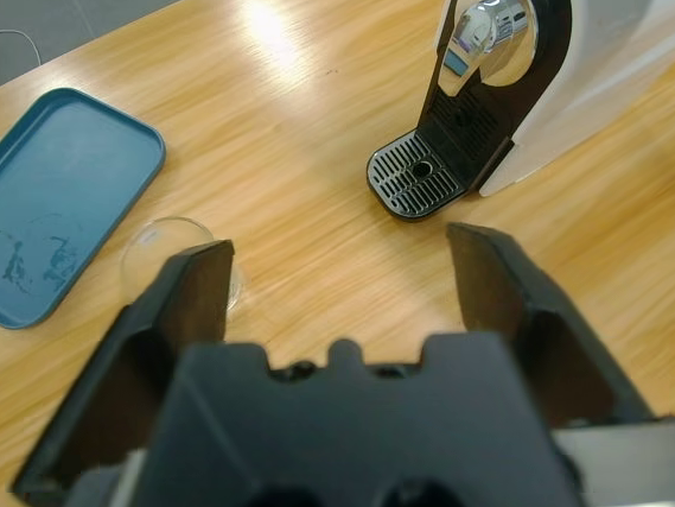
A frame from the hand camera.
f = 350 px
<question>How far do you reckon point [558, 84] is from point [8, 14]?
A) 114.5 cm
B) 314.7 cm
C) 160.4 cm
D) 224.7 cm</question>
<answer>D) 224.7 cm</answer>
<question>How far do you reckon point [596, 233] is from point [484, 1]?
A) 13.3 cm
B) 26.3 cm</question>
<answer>B) 26.3 cm</answer>
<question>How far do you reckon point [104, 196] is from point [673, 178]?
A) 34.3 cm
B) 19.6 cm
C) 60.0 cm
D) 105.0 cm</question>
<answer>C) 60.0 cm</answer>
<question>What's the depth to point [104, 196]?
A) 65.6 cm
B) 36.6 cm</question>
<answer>B) 36.6 cm</answer>
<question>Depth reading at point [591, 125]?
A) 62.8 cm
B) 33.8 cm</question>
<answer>B) 33.8 cm</answer>
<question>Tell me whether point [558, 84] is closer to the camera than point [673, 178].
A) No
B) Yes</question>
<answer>B) Yes</answer>
